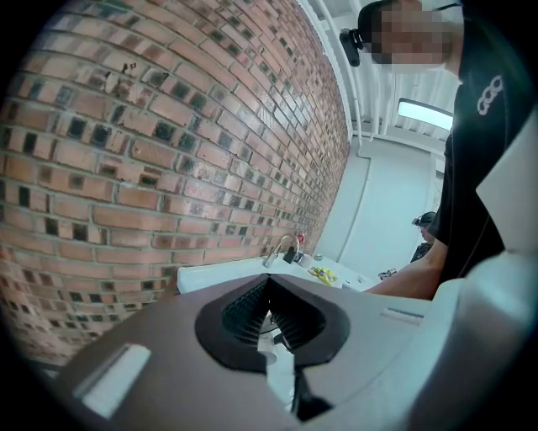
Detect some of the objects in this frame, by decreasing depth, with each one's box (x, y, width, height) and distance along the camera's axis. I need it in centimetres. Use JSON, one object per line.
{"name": "red bottle", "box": [294, 232, 11, 31], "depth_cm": 103.7}
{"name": "metal faucet", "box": [263, 234, 36, 34], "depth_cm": 74.5}

